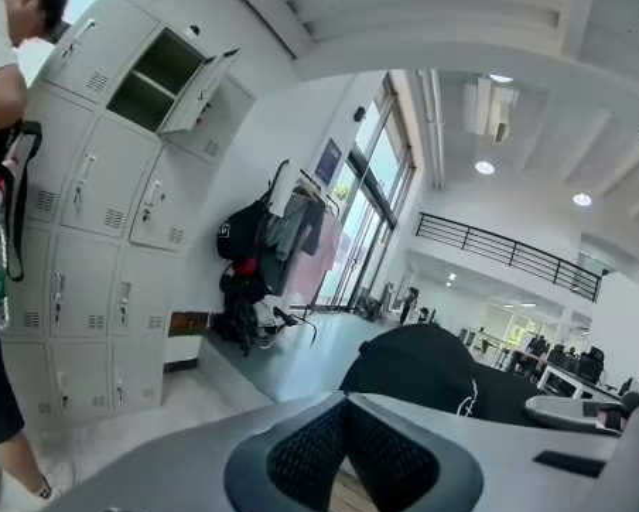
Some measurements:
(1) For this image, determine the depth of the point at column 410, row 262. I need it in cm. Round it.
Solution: 693
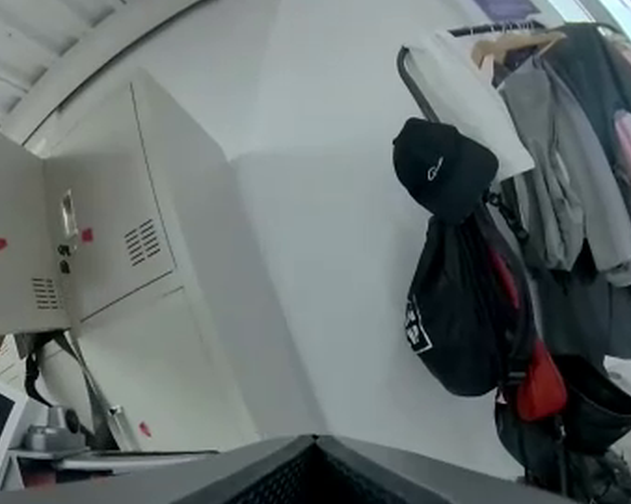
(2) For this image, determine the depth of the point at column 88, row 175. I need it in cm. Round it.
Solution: 48
